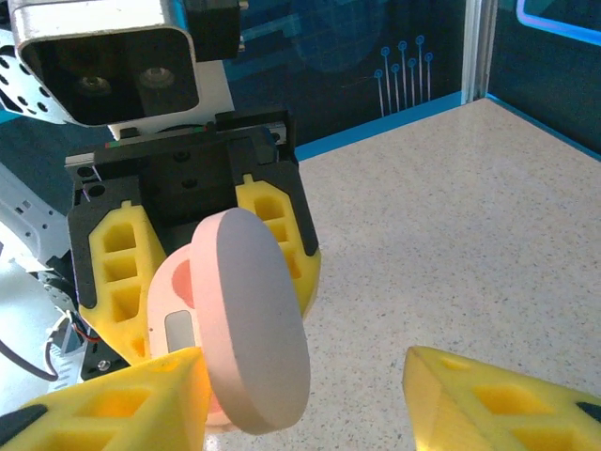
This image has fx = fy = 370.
Of the two, the spot at pixel 5,348 and the spot at pixel 578,193, the one nearest the camera is the spot at pixel 5,348.
From the viewpoint of this photo, the spot at pixel 577,356 is 0.36 m away.
In camera coordinates, the spot at pixel 338,89 has a depth of 0.75 m.
In the comparison between the spot at pixel 152,294 and the spot at pixel 38,272, the closer to the camera is the spot at pixel 152,294.
The estimated depth of the spot at pixel 243,275 from the camera is 0.09 m.
The estimated distance from the spot at pixel 338,89 to the spot at pixel 243,275 is 0.73 m.
